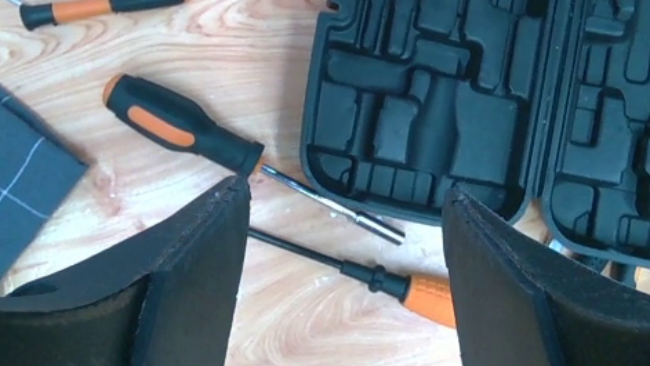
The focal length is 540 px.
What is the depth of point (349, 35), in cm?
32.3
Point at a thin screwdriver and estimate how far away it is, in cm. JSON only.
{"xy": [167, 118], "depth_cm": 30.2}
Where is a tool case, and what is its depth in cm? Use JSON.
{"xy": [533, 37], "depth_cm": 33.8}
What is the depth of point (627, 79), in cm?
34.5
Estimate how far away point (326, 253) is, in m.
0.340
